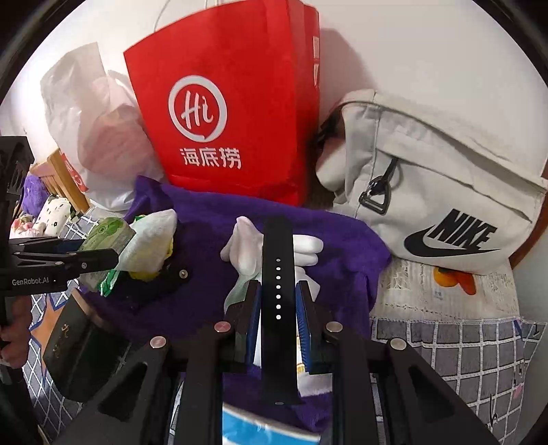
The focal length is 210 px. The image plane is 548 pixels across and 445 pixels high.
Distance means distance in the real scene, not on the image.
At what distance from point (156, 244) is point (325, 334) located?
0.218 meters

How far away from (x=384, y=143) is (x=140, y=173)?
0.355m

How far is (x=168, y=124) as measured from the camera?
22.0 centimetres

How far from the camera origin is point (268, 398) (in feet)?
0.301

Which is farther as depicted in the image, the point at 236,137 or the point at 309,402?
the point at 236,137

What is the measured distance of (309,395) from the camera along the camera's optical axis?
12.4cm

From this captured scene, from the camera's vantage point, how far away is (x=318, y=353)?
0.216 feet

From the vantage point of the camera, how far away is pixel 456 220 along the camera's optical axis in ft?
0.535

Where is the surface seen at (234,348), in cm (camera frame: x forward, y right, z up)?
(6.9, -1.6, -4.3)

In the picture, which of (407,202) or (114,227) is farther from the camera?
(407,202)

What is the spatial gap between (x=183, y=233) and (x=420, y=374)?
296 millimetres

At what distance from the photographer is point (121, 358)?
0.532ft

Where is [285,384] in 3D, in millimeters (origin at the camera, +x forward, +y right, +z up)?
(96, 4, -84)

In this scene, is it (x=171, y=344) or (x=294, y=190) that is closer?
(x=171, y=344)

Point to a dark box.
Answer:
(78, 345)

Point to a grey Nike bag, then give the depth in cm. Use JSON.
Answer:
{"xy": [438, 192], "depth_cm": 16.1}

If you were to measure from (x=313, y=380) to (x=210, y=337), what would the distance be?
110 millimetres

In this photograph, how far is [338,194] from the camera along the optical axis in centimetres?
25.4

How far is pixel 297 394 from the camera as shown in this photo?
9.3cm

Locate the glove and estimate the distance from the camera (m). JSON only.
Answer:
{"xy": [304, 250], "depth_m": 0.202}

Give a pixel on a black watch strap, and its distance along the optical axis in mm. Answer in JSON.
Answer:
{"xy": [278, 246], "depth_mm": 138}
